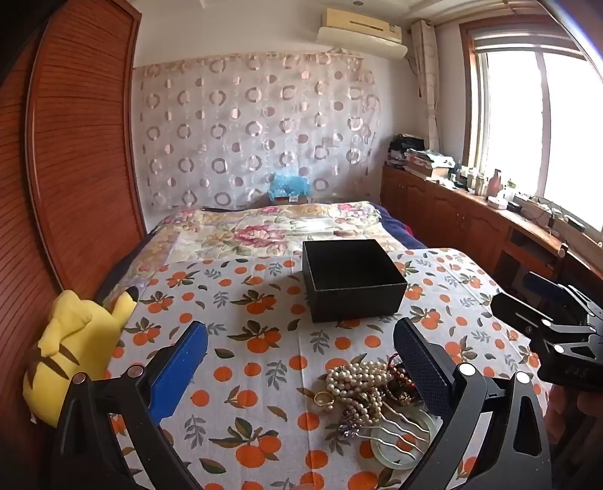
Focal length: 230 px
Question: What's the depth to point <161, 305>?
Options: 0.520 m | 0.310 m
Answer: 0.310 m

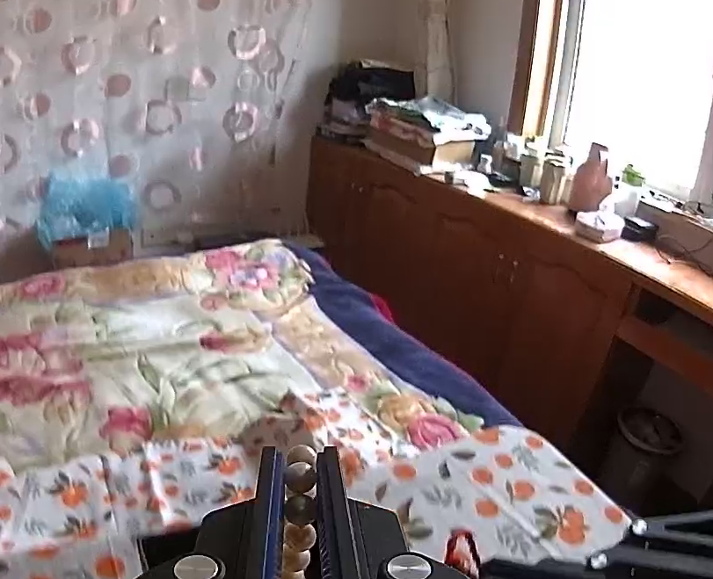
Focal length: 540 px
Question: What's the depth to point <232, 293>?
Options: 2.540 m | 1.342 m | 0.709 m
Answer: 1.342 m

